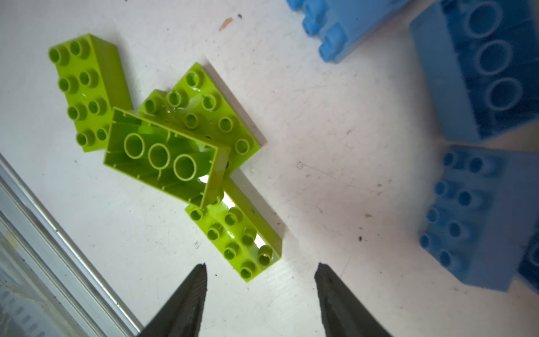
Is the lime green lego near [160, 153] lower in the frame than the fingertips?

no

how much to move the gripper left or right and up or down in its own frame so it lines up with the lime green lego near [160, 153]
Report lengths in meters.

0.053 m to the left and 0.047 m up

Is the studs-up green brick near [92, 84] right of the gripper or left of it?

left

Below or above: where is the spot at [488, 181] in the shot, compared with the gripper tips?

above

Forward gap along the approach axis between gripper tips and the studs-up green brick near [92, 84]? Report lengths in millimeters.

approximately 64 mm

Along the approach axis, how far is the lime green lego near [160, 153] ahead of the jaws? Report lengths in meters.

approximately 0.036 m

